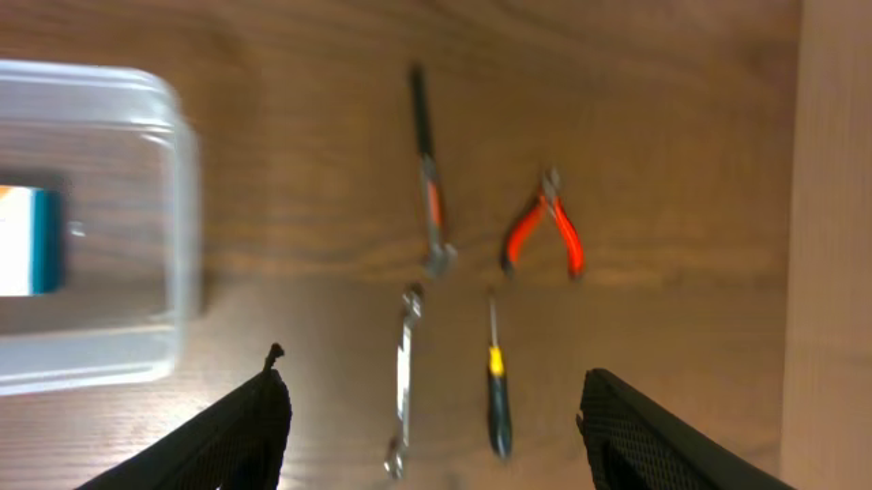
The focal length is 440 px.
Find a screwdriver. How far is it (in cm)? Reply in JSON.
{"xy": [497, 388], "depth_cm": 40.6}
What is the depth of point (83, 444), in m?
0.340
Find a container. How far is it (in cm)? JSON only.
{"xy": [98, 143], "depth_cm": 33.9}
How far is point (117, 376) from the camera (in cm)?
34.5
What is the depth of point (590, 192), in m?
0.443
